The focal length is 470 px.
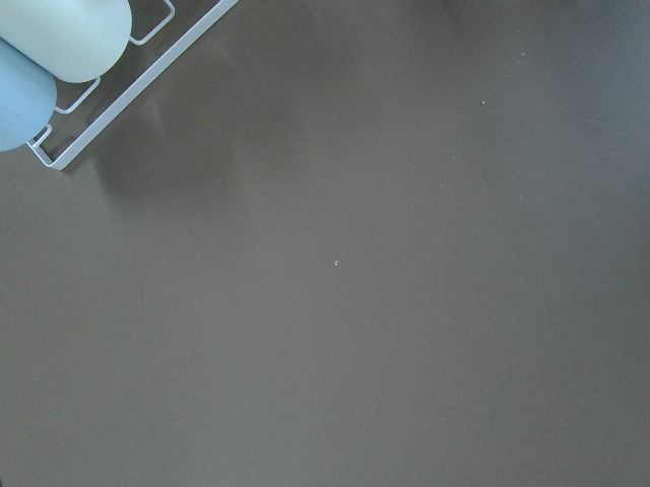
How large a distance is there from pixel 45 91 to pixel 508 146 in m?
0.338

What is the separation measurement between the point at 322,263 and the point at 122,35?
8.48 inches

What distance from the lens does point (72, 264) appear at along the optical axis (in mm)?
407

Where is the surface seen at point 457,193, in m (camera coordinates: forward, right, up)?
(0.371, 0.104, 0.042)

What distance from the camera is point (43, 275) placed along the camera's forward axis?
1.345 ft

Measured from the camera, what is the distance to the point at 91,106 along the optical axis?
1.353 ft

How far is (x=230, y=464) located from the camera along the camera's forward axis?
14.98 inches

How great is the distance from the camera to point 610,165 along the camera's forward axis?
0.359m

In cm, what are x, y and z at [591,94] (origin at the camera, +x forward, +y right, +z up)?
(36.3, 20.5, 11.7)

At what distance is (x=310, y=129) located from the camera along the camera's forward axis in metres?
0.389

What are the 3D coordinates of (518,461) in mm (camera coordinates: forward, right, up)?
(354, 145, -162)

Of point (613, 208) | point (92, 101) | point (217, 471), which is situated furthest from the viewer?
point (92, 101)

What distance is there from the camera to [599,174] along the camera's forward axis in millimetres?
359

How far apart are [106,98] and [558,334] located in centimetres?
41.9

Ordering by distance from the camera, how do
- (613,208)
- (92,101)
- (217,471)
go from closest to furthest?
(613,208)
(217,471)
(92,101)

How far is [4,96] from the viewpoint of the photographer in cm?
29.5

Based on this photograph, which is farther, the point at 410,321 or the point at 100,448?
the point at 100,448

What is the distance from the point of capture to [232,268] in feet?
1.279

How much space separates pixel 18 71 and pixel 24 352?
240mm

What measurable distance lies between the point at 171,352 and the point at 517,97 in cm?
34.6

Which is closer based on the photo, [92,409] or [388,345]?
[388,345]

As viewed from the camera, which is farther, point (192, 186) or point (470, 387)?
point (192, 186)

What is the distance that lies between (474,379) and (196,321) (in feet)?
0.743
